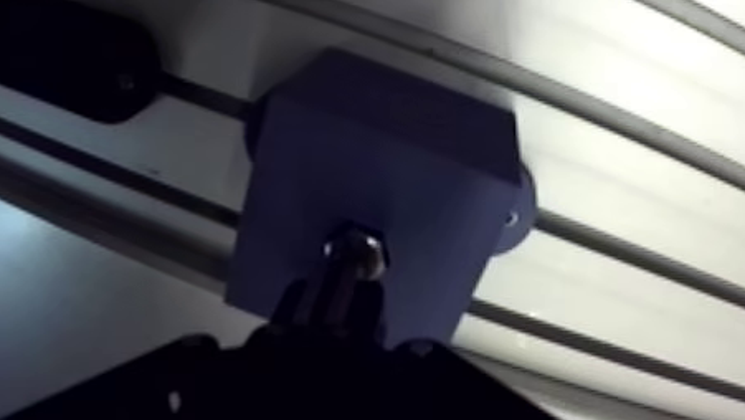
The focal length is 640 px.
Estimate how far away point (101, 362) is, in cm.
30.0
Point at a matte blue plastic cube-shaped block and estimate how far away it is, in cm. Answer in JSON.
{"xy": [387, 157], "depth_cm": 17.4}
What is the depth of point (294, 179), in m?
0.178
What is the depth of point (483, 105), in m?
0.230
